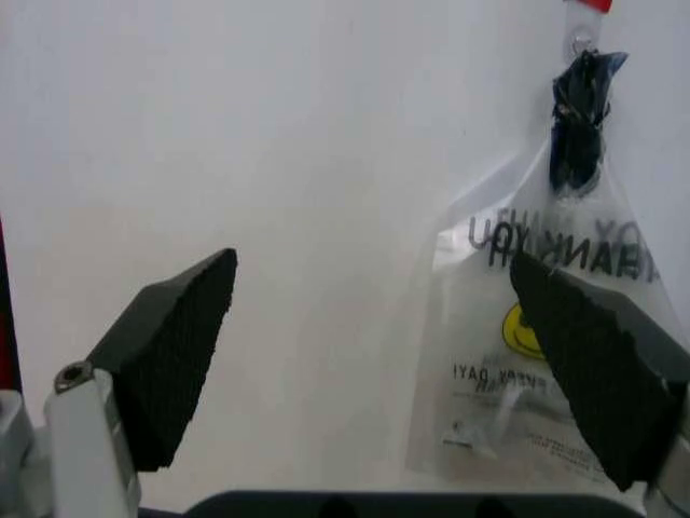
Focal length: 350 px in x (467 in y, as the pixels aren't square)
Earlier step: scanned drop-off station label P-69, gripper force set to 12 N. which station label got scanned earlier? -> The scanned station label was P-69.
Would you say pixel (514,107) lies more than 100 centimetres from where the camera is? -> No.
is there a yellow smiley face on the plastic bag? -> Yes, there's a yellow smiley printed on it.
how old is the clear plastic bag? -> can't tell from the photo
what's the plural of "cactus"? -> It's "cacti", though "cactuses" is also accepted.
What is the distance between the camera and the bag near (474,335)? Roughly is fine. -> 45 centimetres.
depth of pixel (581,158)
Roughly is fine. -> 42 centimetres or so.
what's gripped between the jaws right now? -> nothing, jaws are open
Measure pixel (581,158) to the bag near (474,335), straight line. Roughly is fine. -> That's roughly 21 centimetres.
